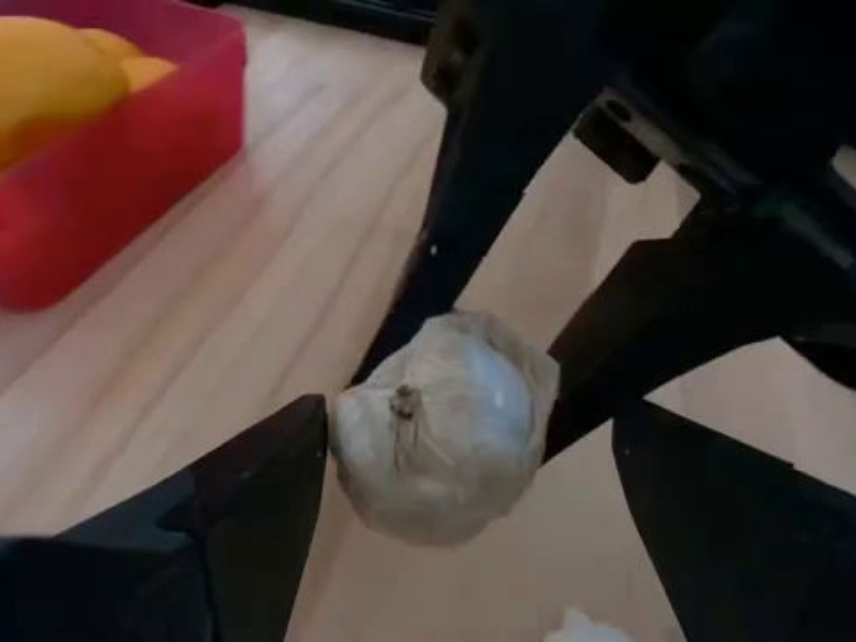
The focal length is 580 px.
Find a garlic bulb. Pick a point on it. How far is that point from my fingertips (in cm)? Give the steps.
Where the fingertips would meet: pixel (480, 427), depth ≈ 11.0 cm
Garlic bulb: pixel (441, 421), depth ≈ 9.6 cm
Ahead = object depth - fingertip depth = 9.6 - 11.0 = -1.4 cm
Right of the fingertips ≈ -0.8 cm
Down from the fingertips ≈ -0.3 cm
Distance = √(ahead² + right² + down²) = √((-1.4)² + (-0.8)² + (-0.3)²) = 1.6 cm
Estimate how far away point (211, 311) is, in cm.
26.0
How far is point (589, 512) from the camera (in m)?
0.210
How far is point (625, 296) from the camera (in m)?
0.119
